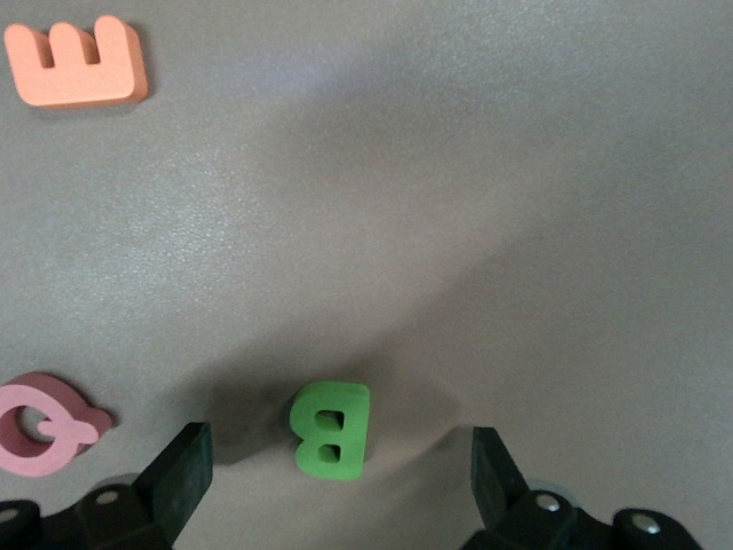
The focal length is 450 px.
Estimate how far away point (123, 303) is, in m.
0.138
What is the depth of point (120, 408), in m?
0.146
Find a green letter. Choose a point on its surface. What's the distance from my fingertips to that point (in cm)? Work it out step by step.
Where the fingertips would meet: at (342, 447), depth: about 16.4 cm
Green letter: at (329, 413), depth: about 14.6 cm
Ahead = object depth - fingertip depth = 14.6 - 16.4 = -1.8 cm
Right of the fingertips: about -0.3 cm
Down from the fingertips: about -1.8 cm
Total distance = sqrt(ahead^2 + right^2 + down^2) = sqrt((-1.8)^2 + (-0.3)^2 + (-1.8)^2) = 2.6 cm
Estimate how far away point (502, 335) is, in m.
0.143
